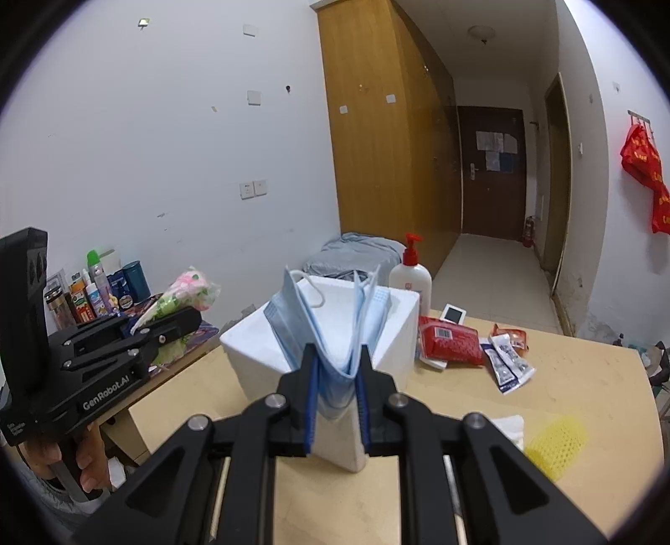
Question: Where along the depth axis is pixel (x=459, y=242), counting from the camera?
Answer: Roughly 3282 mm from the viewpoint.

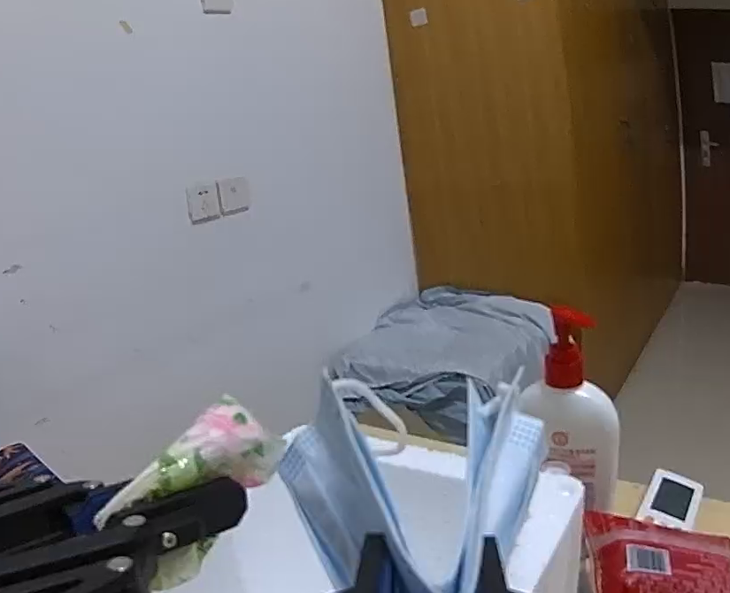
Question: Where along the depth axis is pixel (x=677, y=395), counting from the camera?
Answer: Roughly 1977 mm from the viewpoint.

